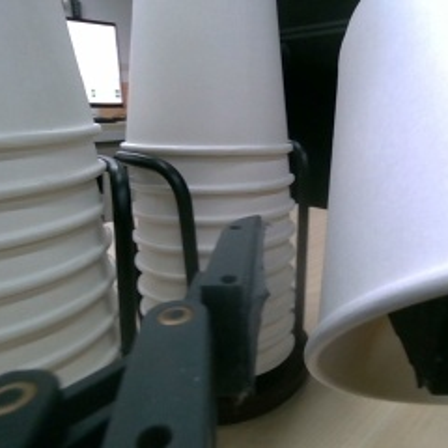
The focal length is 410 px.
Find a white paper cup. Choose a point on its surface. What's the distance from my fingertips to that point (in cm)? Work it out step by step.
Where the fingertips would meet: pixel (318, 251), depth ~ 11.4 cm
White paper cup: pixel (206, 49), depth ~ 17.2 cm
Ahead = object depth - fingertip depth = 17.2 - 11.4 = 5.8 cm
Right of the fingertips ~ -4.3 cm
Down from the fingertips ~ -8.2 cm
Straight-line distance = sqrt(ahead**2 + right**2 + down**2) = sqrt(5.8**2 + (-4.3)**2 + (-8.2)**2) = 10.9 cm
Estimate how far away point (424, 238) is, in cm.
6.1
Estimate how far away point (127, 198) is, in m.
0.15
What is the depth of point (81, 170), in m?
0.14
